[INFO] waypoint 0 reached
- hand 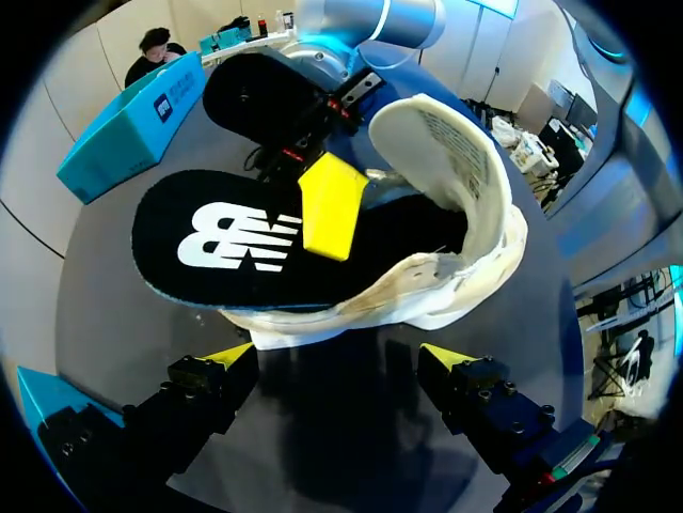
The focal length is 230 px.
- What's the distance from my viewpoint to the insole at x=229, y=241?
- 72mm
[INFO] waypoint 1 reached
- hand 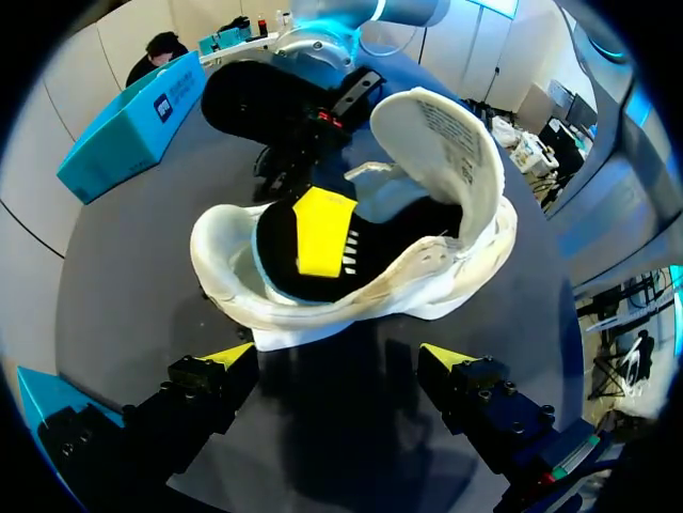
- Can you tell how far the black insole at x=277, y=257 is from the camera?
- 101mm
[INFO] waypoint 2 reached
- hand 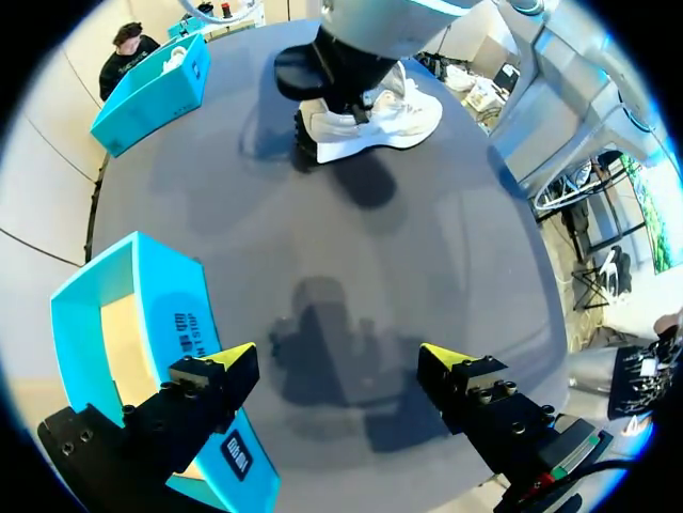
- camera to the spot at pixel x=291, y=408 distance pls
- 254mm
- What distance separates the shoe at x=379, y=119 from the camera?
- 282mm
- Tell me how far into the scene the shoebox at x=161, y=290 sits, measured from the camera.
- 177mm
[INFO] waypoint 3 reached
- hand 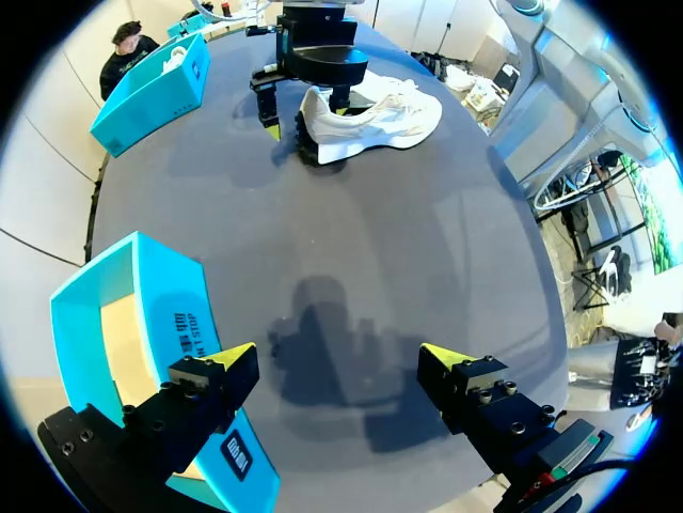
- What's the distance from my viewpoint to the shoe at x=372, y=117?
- 270mm
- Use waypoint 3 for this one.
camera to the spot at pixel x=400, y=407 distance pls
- 262mm
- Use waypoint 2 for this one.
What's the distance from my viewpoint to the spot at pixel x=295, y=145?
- 349mm
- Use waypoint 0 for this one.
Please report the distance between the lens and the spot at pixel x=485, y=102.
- 1536mm
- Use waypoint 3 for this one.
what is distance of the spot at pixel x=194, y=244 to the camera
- 296mm
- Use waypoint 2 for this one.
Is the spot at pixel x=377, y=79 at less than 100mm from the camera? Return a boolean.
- false
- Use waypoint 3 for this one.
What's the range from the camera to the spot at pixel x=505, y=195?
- 359mm
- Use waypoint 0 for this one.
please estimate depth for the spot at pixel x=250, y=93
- 105mm
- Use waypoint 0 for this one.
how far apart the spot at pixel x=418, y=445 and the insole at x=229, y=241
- 218mm
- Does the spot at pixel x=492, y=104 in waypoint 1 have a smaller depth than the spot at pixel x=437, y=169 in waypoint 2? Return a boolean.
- false
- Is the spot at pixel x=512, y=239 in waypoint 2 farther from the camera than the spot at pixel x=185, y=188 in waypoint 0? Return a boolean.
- true
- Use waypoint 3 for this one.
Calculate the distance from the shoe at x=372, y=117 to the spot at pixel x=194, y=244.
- 325mm
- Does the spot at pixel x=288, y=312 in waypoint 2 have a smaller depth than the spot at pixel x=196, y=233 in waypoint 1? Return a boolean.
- false
